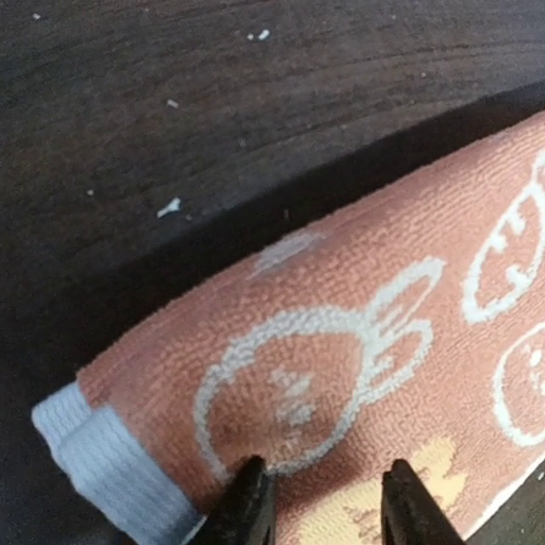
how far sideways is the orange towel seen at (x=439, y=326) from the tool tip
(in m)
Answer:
right by 0.030 m
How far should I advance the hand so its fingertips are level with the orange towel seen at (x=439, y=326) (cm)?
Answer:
approx. 2.7 cm
